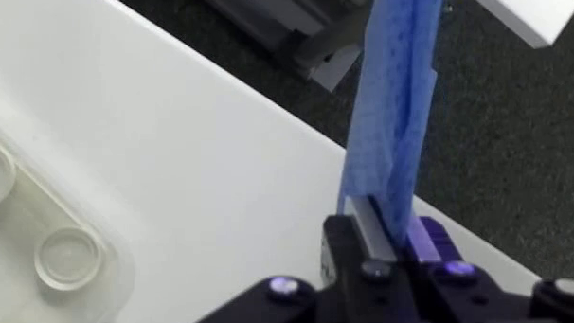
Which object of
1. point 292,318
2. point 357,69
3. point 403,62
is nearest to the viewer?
point 292,318

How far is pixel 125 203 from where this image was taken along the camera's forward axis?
352mm

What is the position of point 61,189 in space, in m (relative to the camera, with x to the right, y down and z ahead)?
(-0.114, 0.014, 0.346)

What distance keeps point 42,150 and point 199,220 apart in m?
0.087

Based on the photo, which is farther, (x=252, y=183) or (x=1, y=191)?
(x=252, y=183)

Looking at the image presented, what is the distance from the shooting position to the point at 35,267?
13.43 inches

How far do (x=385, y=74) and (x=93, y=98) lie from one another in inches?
8.67

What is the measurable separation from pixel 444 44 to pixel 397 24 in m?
1.189

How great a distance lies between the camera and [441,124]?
130.4 centimetres

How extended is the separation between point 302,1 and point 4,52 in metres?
0.852

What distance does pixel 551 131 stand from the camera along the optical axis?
1356 millimetres

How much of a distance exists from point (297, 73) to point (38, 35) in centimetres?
89.1

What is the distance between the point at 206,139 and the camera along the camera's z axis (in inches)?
14.14

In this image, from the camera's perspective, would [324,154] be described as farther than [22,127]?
Yes

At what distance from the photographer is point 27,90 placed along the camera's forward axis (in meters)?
0.341

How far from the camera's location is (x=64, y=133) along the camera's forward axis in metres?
0.345

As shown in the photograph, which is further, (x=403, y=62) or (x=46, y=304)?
(x=46, y=304)

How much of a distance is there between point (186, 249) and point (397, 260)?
0.774 feet

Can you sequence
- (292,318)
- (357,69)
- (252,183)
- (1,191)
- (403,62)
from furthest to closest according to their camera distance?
(357,69) > (252,183) > (1,191) > (403,62) > (292,318)

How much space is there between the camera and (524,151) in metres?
1.342

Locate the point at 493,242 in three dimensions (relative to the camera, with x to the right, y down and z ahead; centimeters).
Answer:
(39.1, 15.3, 133.3)

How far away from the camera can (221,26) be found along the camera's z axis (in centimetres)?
121.3

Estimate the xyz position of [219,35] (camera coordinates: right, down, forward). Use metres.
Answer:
(-0.120, -0.221, 1.214)
